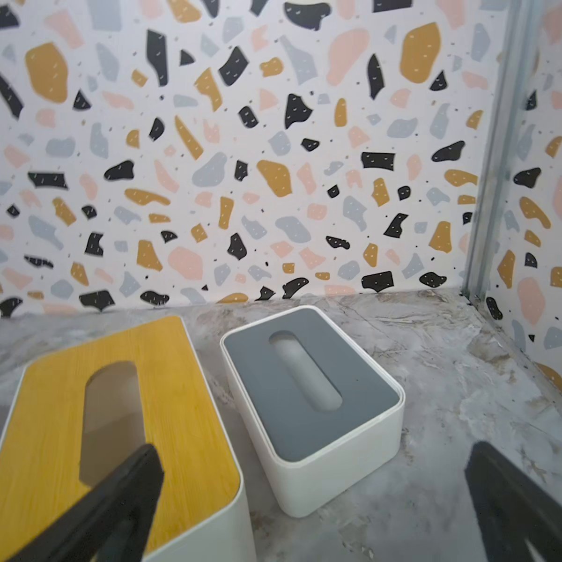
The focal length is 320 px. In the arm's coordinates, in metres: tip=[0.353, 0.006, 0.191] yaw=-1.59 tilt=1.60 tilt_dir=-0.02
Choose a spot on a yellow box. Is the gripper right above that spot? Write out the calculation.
Yellow box: at (43, 437)
Going straight down, the gripper lands: below the picture
Offset right in the picture ≈ -0.184 m
Offset up in the picture ≈ 0.080 m
Picture right, in the arm's axes = (cos(yaw), sin(yaw)) = (cos(-1.59), sin(-1.59)) = (-0.019, -1.000)
Picture up, in the arm's axes = (-sin(yaw), cos(yaw)) = (1.000, -0.019)
Move = offset right * picture right + offset up * picture up = -0.184 * (-0.019, -1.000) + 0.080 * (1.000, -0.019) = (0.083, 0.182) m
New position = tip + move = (0.353, 0.006) + (0.083, 0.182) = (0.436, 0.188) m
Distance to move = sqrt(0.083^2 + 0.182^2) = 0.200 m
Lined up (within 0.02 m)? 0.200 >= 0.02, so no
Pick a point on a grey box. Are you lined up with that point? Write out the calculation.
Grey box: at (310, 385)
Going straight down, the gripper lands: below the picture
Offset right in the picture ≈ -0.013 m
Offset up in the picture ≈ 0.163 m
Picture right, in the arm's axes = (cos(yaw), sin(yaw)) = (cos(-1.59), sin(-1.59)) = (-0.019, -1.000)
Picture up, in the arm's axes = (-sin(yaw), cos(yaw)) = (1.000, -0.019)
Move = offset right * picture right + offset up * picture up = -0.013 * (-0.019, -1.000) + 0.163 * (1.000, -0.019) = (0.163, 0.010) m
New position = tip + move = (0.353, 0.006) + (0.163, 0.010) = (0.516, 0.016) m
Distance to move = sqrt(0.163^2 + 0.010^2) = 0.163 m
Lined up (within 0.02 m)? 0.163 >= 0.02, so no
